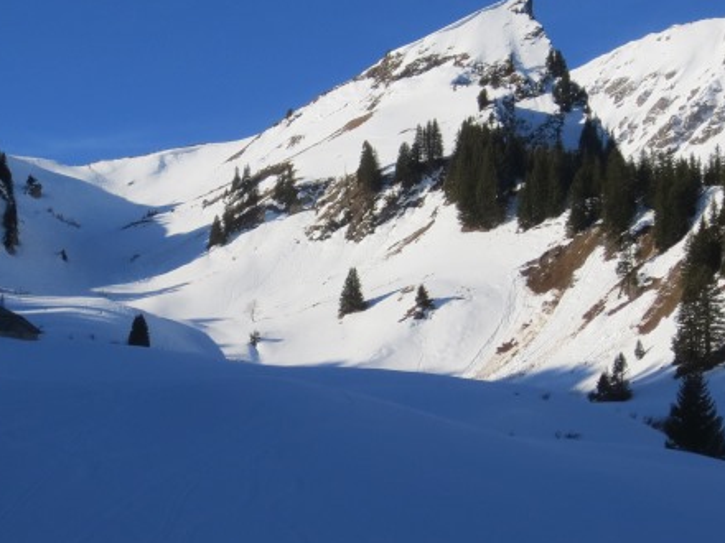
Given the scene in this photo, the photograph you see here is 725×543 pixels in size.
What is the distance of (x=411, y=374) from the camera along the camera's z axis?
3476cm

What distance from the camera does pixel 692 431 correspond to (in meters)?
21.7

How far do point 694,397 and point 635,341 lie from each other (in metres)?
31.1

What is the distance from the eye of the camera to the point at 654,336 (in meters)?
51.0

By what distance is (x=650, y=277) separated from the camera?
58.5 metres

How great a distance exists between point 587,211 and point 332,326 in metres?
21.5

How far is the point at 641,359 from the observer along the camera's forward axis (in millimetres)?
48732

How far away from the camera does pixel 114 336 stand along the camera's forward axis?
52108 mm

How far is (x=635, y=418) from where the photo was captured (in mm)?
26707

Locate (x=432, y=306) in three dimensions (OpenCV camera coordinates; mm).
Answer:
(5024, 2441, 70905)

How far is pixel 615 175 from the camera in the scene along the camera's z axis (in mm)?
69850

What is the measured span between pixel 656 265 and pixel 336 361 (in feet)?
75.4

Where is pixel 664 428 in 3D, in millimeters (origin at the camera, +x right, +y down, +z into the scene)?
(7482, 3849, 24721)

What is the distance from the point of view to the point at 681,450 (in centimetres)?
1991

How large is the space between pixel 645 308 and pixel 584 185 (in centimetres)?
2206

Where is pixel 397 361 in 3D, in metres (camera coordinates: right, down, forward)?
(2.32, 5.92, 65.82)

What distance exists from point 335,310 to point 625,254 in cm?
2477

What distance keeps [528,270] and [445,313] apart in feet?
25.4
